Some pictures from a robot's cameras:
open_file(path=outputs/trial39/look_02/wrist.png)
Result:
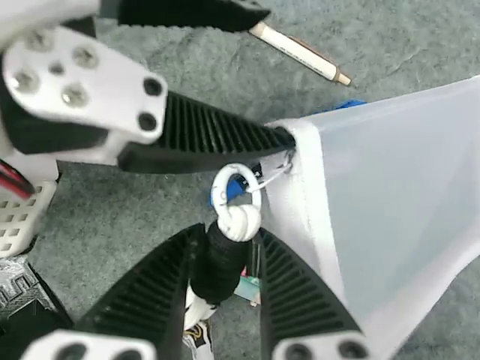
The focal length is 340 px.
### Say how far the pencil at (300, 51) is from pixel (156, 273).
216 mm

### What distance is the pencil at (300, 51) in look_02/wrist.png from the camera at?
262 mm

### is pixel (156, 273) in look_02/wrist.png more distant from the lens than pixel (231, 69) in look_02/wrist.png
no

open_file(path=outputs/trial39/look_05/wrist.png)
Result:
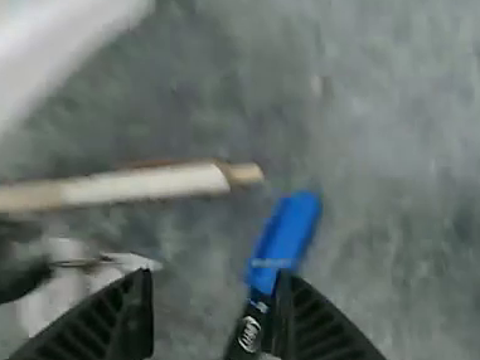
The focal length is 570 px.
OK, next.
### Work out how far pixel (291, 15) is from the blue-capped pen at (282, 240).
94 mm

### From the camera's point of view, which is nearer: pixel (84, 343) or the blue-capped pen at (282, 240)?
pixel (84, 343)

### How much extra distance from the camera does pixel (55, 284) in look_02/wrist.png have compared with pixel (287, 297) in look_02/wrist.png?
145 mm

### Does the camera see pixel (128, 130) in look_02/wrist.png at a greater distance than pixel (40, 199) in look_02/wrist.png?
no

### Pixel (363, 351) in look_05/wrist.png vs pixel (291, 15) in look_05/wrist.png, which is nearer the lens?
pixel (363, 351) in look_05/wrist.png

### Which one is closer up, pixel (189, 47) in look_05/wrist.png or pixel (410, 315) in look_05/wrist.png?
pixel (410, 315) in look_05/wrist.png

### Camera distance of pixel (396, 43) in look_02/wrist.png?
275 mm

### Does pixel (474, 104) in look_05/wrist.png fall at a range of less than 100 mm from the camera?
no

